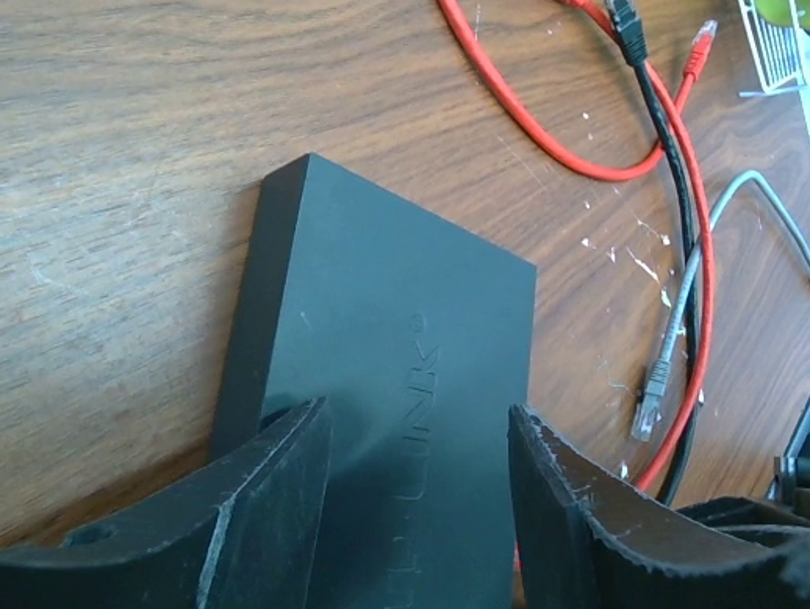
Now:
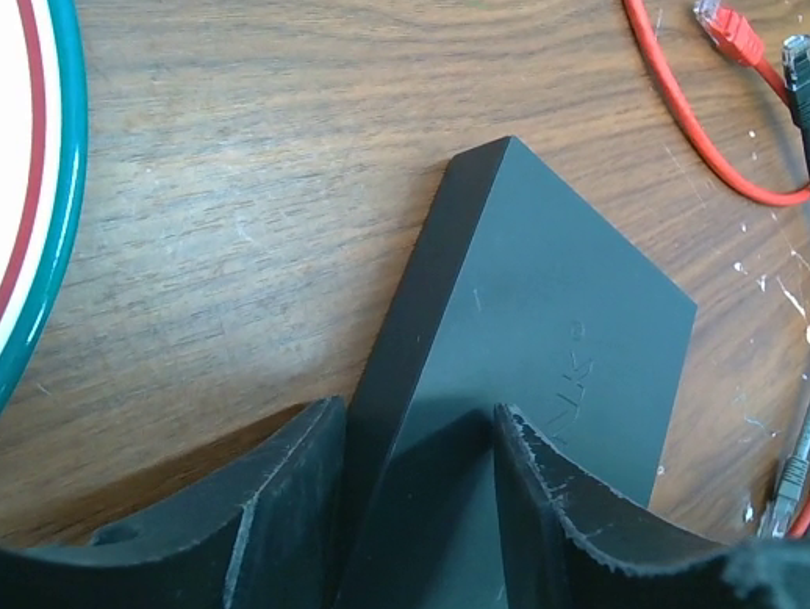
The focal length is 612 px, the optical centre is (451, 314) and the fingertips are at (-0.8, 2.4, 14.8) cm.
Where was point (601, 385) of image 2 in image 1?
[452, 369]
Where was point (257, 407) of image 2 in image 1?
[80, 450]
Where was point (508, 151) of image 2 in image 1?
[311, 168]
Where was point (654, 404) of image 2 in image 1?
[508, 373]
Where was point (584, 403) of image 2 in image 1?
[438, 389]
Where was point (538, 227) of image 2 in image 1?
[358, 234]
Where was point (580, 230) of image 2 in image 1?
[404, 231]
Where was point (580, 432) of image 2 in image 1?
[440, 417]
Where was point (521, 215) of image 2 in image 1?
[338, 224]
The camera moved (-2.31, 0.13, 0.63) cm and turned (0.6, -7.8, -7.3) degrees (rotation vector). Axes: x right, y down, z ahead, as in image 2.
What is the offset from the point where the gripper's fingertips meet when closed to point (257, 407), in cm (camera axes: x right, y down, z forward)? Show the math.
Same point in image 1: (80, 450)
Lens distortion: small
With the camera's turn undone = (80, 450) rotated by (-0.6, 7.8, 7.3) degrees = (172, 407)
Shift in x = 172 − 257 = -85 px
Pixels from centre = 172 − 451 = -279 px
Depth = (focal length × move right − pixels from centre × move ahead) ÷ shift = (612 × (-2.31) − (-279) × 0.63) ÷ (-85) = (-1413.72 − (-175.77)) ÷ (-85) = -1237.95 ÷ (-85) = 14.6 cm
Right of the camera = (x − centre x) × depth ÷ focal length = (257 − 451) × 14.6 ÷ 612 = -4.6 cm
Down from the camera = (y − centre y) × depth ÷ focal length = (407 − 314) × 14.6 ÷ 612 = 2.2 cm
From the fingertips = (right, down, depth) − fingertips = (-4.6, 2.2, 14.6) − (-0.8, 2.4, 14.8) = (-3.8, -0.2, -0.2) cm
Between the fingers? maybe
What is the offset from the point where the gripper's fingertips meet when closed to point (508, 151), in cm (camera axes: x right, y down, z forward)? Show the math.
Same point in image 1: (311, 168)
Lens distortion: small
With the camera's turn undone = (311, 168) rotated by (-0.6, 7.8, 7.3) degrees = (415, 166)
Shift in x = 415 − 508 = -93 px
Pixels from centre = 415 − 451 = -36 px
Depth = (focal length × move right − pixels from centre × move ahead) ÷ shift = (612 × (-2.31) − (-36) × 0.63) ÷ (-93) = (-1413.72 − (-22.68)) ÷ (-93) = -1391.04 ÷ (-93) = 15.0 cm
Right of the camera = (x − centre x) × depth ÷ focal length = (508 − 451) × 15.0 ÷ 612 = 1.4 cm
Down from the camera = (y − centre y) × depth ÷ focal length = (151 − 314) × 15.0 ÷ 612 = -4.0 cm
From the fingertips = (right, down, depth) − fingertips = (1.4, -4.0, 15.0) − (-0.8, 2.4, 14.8) = (2.2, -6.4, 0.2) cm
Between the fingers? no
